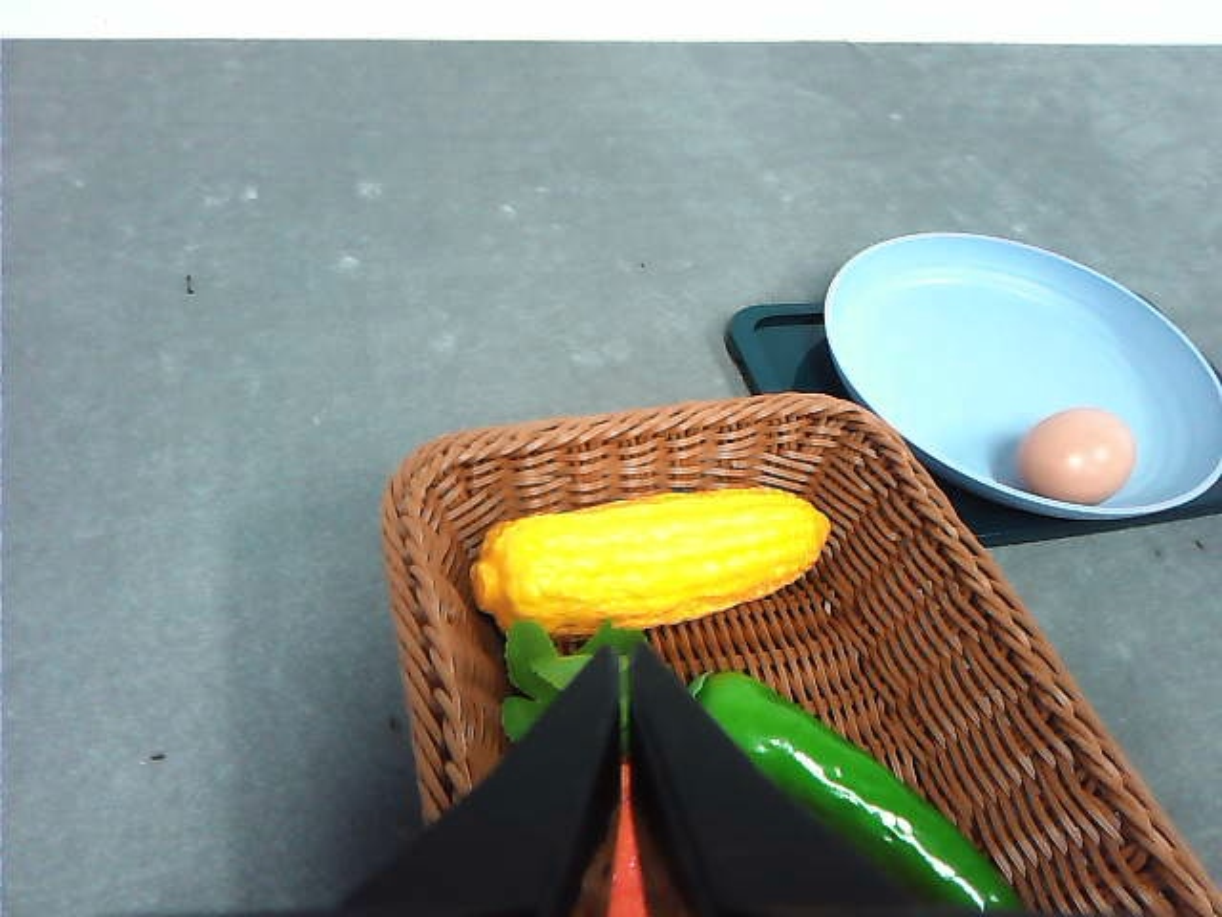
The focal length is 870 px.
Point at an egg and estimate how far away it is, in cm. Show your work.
Location: (1079, 453)
Edge pixels: (1076, 407), (1076, 501)
Span in pixels = 501 − 407 = 94 px
Actual span ≈ 4.5 cm
Distance = focal length × actual span / span in pixels = 870 × 4.5 / 94 = 41.6 cm
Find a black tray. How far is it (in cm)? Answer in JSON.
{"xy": [774, 342], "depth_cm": 47.1}
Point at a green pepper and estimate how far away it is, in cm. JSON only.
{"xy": [816, 765], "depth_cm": 26.6}
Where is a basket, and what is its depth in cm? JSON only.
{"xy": [905, 640], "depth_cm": 31.6}
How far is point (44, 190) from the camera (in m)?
0.482
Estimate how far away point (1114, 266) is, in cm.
57.9
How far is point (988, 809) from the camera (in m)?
0.281
